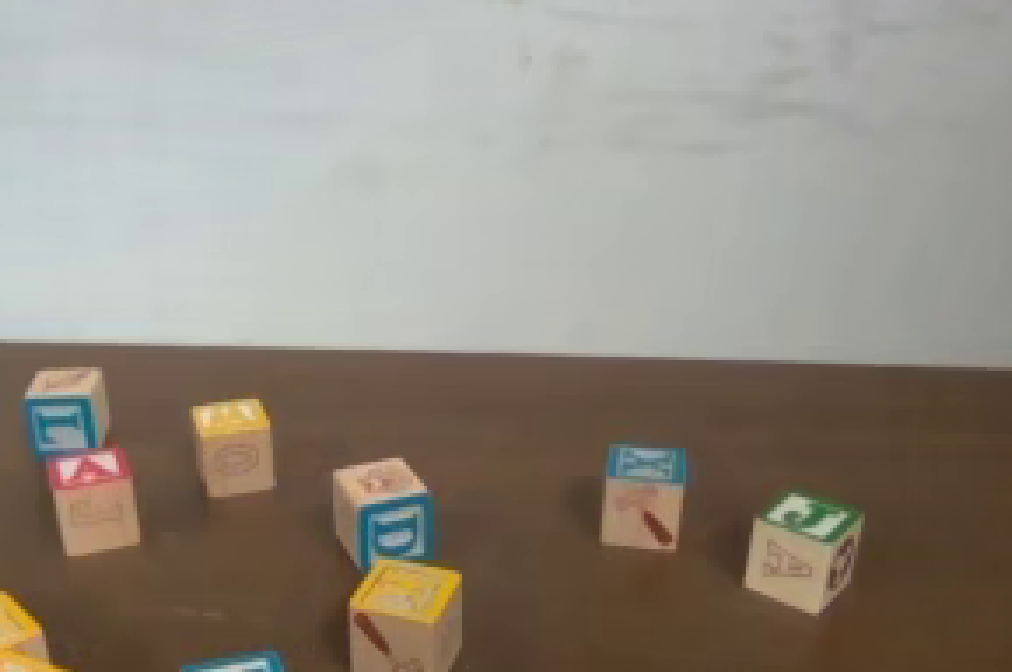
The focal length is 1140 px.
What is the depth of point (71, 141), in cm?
60.2
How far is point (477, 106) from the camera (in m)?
0.58
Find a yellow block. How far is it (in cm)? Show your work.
Position in the image: (407, 589)
Edges: (361, 582), (455, 598)
Size in pixels = sqrt((455 - 361)**2 + (598 - 582)**2) = 95 px
Physical size ~ 3.2 cm
Depth = focal length * physical size / size in pixels = 1140 * 3.2 / 95 = 38.4 cm
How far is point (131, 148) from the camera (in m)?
0.60
